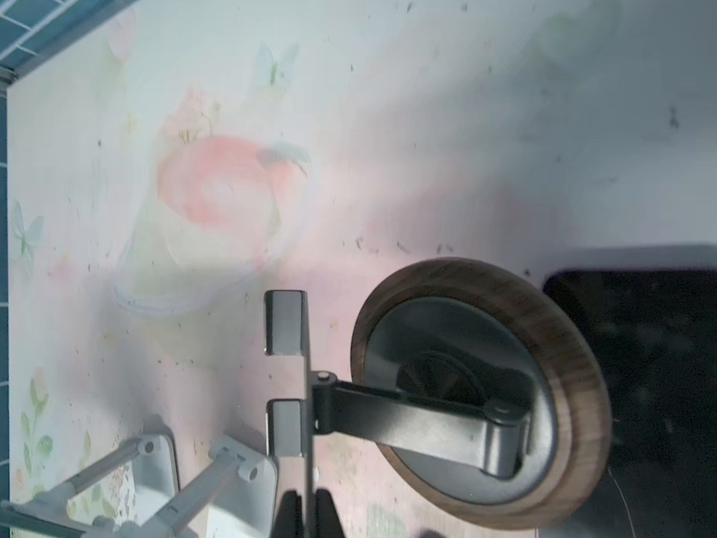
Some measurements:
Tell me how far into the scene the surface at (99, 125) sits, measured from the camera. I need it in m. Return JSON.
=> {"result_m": 0.421}
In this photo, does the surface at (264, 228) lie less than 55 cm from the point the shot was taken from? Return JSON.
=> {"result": true}
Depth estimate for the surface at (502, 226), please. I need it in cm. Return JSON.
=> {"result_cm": 22.9}
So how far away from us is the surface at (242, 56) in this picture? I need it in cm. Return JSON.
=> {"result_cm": 32.1}
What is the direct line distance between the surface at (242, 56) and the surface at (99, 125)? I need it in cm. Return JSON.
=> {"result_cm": 22.9}
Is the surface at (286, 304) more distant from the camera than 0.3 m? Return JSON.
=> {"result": false}
